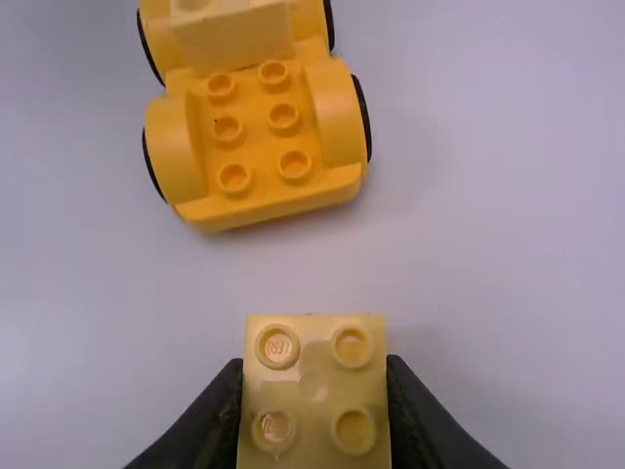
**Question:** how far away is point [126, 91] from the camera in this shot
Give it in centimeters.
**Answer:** 14.6

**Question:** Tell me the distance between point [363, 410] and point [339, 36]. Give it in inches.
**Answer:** 5.2

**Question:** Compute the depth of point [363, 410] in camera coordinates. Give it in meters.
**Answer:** 0.079

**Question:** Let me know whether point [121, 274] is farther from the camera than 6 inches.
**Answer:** no

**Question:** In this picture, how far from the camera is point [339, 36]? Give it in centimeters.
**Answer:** 14.6

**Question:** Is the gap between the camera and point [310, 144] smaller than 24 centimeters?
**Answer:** yes

